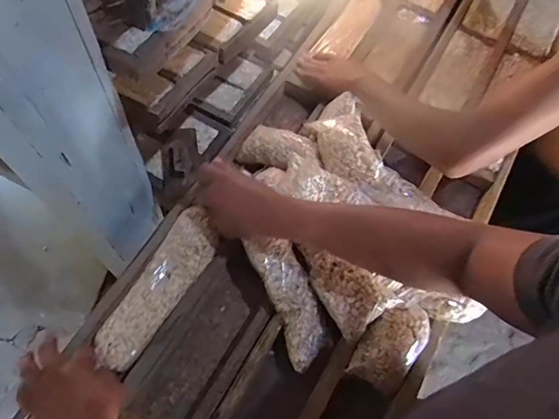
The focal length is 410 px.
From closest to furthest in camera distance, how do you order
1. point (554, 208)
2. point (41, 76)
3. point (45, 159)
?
point (41, 76)
point (45, 159)
point (554, 208)

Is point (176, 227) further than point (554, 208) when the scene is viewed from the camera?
No

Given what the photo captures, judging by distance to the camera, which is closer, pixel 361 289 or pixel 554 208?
pixel 361 289

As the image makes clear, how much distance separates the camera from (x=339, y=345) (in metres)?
0.608

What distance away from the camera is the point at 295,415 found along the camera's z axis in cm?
58.0

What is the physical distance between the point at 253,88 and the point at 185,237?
51.3 centimetres

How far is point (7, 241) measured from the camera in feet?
4.753

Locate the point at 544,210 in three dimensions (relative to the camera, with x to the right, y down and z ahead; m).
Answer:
(0.560, 0.003, 0.923)

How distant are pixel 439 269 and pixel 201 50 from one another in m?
0.586

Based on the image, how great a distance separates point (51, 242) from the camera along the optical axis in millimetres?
1454

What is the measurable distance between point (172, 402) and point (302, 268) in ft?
0.882

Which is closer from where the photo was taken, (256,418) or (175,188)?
(256,418)

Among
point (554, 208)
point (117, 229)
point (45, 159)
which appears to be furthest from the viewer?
point (554, 208)

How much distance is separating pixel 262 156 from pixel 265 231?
0.650 feet

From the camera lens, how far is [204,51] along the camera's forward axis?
0.779 m

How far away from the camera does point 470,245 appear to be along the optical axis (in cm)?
45.2

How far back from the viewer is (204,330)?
614mm

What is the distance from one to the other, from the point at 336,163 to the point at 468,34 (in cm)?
47.4

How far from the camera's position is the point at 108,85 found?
1.827ft

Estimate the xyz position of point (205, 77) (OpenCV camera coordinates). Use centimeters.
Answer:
(-14.4, -25.6, 78.0)

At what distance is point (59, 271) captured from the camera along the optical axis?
1.443 metres

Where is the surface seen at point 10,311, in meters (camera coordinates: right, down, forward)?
(-1.004, 0.380, 1.418)

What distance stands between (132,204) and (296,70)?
423 mm
